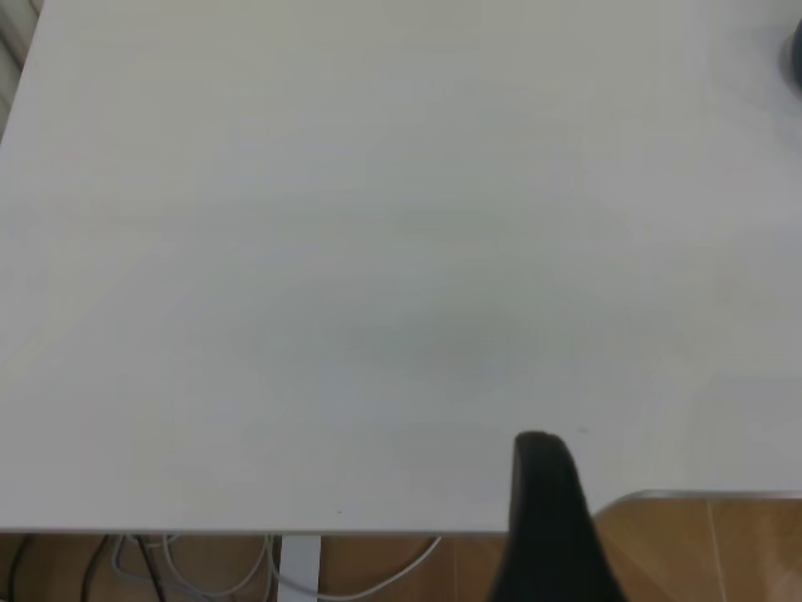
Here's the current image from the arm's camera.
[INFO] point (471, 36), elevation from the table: 0.0 centimeters
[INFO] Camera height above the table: 44.9 centimeters
